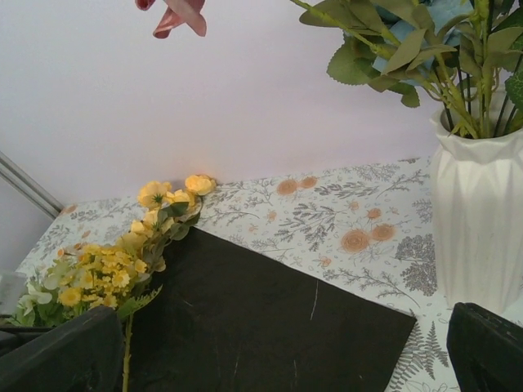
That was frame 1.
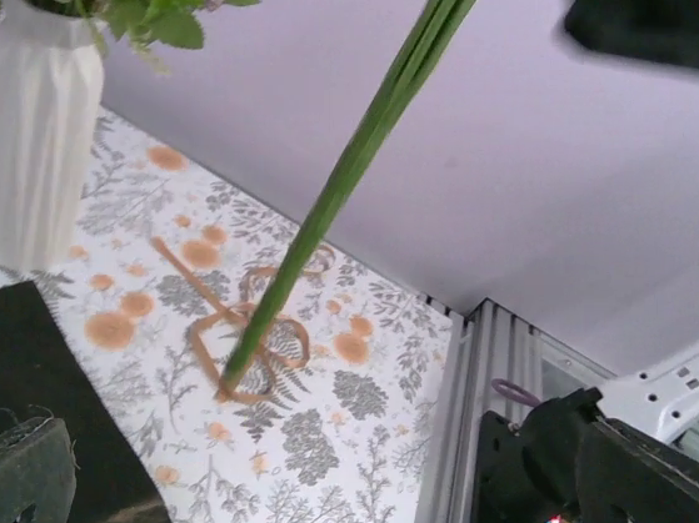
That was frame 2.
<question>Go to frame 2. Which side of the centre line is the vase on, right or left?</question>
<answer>left</answer>
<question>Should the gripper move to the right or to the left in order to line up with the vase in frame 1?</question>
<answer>right</answer>
